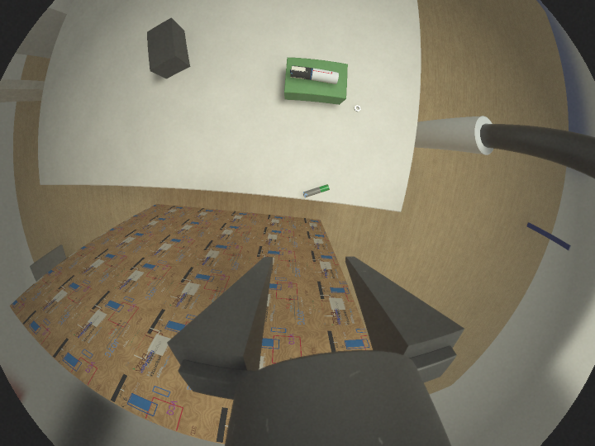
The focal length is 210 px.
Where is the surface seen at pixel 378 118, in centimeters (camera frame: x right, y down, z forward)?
(13.9, -18.0, 30.3)

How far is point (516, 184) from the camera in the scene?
3.970 ft

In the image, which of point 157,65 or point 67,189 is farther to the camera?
point 67,189

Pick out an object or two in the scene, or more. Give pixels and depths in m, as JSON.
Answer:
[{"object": "battery", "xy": [316, 191], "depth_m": 0.335}, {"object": "block", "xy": [167, 49], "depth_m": 0.193}, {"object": "box", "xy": [313, 87], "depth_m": 0.246}]

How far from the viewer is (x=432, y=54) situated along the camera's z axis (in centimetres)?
86.1

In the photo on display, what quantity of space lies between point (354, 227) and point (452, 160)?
90.8cm

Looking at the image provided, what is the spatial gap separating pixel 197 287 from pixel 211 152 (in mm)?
408

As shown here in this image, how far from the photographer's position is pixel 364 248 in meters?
1.343

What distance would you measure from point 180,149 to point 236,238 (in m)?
0.605

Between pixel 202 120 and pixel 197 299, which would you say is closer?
pixel 202 120

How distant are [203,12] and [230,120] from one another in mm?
253

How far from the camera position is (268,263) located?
0.121 meters

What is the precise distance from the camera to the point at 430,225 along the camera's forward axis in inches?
51.59

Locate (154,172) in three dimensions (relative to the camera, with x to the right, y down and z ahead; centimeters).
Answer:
(-27.3, -9.7, 31.7)

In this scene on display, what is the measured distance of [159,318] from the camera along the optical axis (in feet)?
1.277

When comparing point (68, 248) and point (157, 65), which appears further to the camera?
point (68, 248)

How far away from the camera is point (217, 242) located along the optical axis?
32.03 inches

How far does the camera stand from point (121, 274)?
1.593 feet
